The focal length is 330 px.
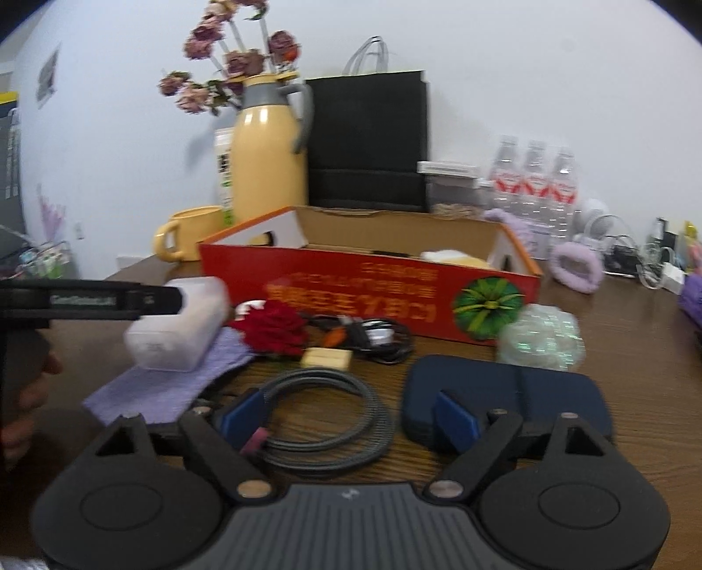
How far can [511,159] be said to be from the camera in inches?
21.92

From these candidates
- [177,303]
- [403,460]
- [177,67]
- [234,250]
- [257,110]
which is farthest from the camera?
[177,67]

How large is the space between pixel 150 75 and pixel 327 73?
2.261ft

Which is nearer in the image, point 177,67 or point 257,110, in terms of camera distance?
point 257,110

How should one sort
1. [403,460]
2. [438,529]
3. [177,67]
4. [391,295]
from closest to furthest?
[438,529] < [403,460] < [391,295] < [177,67]

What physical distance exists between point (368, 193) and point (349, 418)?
50.6cm

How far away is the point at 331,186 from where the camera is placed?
626 mm

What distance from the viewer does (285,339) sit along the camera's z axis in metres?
0.240

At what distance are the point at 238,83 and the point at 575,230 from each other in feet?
2.469

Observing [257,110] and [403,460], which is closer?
[403,460]

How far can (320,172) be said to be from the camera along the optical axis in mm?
620

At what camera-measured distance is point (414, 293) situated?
0.267 metres

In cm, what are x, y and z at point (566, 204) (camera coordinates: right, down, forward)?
(43.3, -22.6, 52.7)

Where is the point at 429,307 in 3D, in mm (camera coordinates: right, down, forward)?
(65, -7, 269)

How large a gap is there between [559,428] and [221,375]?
0.226 metres

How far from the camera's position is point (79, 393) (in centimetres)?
20.1

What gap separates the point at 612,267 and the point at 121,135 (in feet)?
5.160

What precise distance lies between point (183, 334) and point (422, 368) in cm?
17.2

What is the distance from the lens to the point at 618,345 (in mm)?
270

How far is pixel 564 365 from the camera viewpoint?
196 mm

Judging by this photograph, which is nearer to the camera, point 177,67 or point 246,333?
point 246,333

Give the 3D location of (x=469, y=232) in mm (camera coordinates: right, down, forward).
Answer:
(170, -122, 440)

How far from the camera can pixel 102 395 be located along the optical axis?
0.632ft
